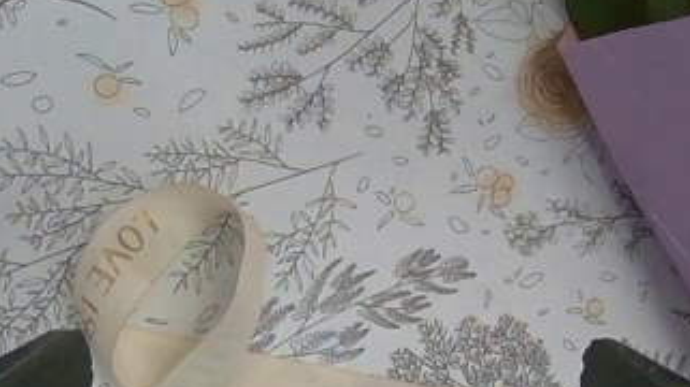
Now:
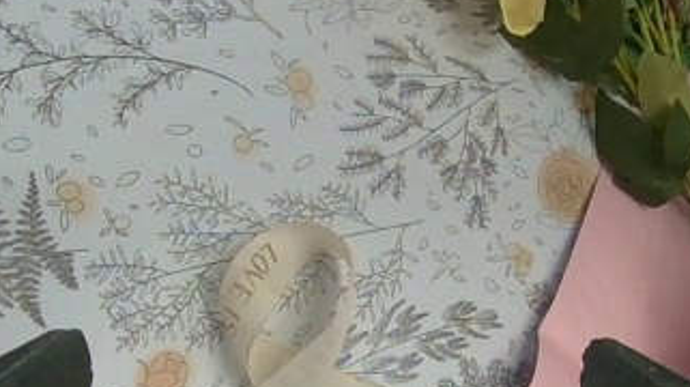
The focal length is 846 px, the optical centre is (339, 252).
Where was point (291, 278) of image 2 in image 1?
[181, 251]
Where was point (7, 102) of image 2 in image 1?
out of view
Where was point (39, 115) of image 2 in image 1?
out of view
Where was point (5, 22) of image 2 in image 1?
out of view
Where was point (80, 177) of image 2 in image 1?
out of view
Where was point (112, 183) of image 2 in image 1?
out of view
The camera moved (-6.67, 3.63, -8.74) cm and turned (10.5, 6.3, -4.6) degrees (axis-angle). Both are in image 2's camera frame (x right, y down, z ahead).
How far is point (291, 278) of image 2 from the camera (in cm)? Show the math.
Match in image 1: (181, 251)
Lens distortion: small
With the camera's turn undone = (181, 251) rotated by (-10.5, -6.3, 4.6) degrees = (73, 393)
Parallax in x = 73 - 291 = -218 px
Pixels from centre = 73 - 339 = -266 px
Depth = (focal length * move right - pixels from centre * move ahead) / parallax = (846 * (-6.67) - (-266) * (-8.74)) / (-218) = (-5642.82 - 2324.84) / (-218) = -7967.66 / (-218) = 36.5 cm
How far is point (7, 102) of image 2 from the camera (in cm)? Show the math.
Match in image 1: out of view, so can't triangulate
Estimated depth ~ 33.5 cm
